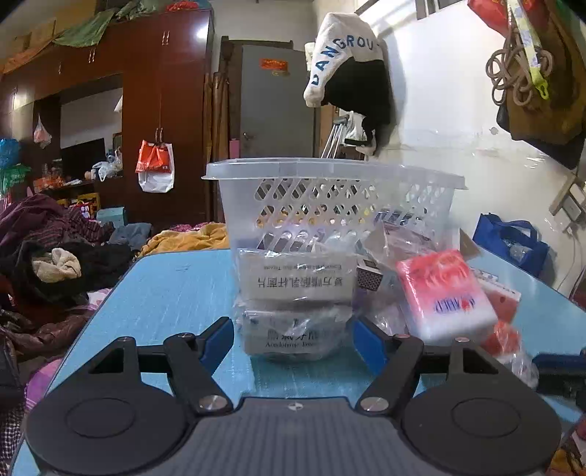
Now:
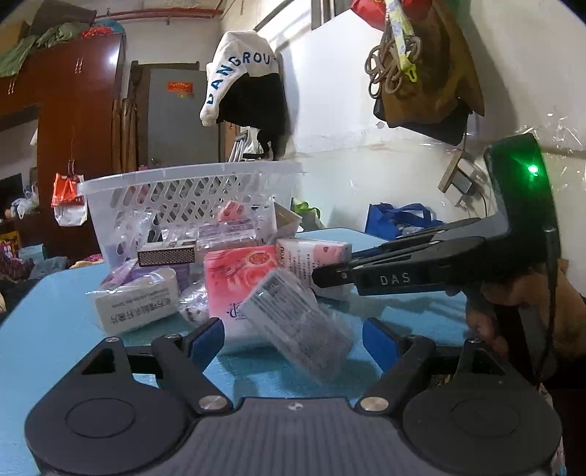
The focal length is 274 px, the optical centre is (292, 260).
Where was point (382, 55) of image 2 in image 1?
[507, 61]
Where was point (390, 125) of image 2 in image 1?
[513, 137]
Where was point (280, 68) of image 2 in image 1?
[384, 55]
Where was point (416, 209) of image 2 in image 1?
[523, 227]
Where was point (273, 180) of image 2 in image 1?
[438, 193]
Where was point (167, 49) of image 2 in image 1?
[259, 26]
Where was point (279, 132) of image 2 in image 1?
[383, 121]
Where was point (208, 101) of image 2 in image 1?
[312, 81]
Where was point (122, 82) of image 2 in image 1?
[213, 57]
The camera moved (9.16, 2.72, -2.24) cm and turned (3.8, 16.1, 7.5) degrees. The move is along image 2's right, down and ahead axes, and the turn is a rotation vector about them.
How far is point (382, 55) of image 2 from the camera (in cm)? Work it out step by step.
In image 1: (507, 61)
Lens distortion: too large to triangulate
Depth by eye ≈ 52.3 cm
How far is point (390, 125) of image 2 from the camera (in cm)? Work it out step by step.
In image 1: (513, 137)
Lens distortion: too large to triangulate
Depth by eye ≈ 60.2 cm
